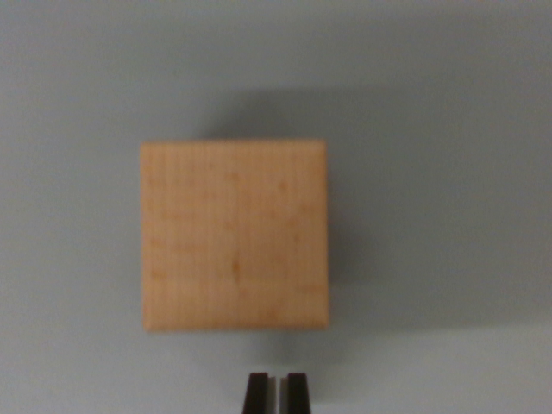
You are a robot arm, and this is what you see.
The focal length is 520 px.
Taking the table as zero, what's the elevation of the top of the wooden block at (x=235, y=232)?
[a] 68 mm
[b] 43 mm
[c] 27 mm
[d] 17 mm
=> [b] 43 mm
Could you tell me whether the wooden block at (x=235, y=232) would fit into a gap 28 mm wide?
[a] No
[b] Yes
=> [a] No
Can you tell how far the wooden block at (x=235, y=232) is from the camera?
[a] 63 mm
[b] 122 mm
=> [b] 122 mm
